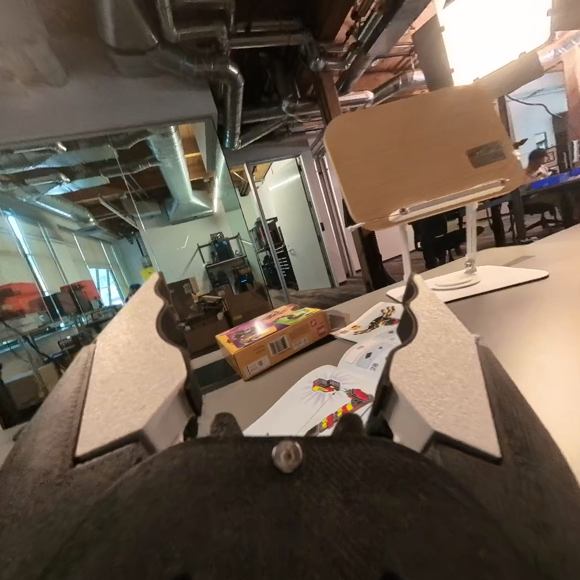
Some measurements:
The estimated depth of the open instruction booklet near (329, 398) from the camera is 9 in.
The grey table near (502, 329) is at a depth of 11 in.
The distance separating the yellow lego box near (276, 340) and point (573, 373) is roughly 12 in.
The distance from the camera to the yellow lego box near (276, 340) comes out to 14 in.
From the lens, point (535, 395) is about 7 in away.
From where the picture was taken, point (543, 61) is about 159 in away.
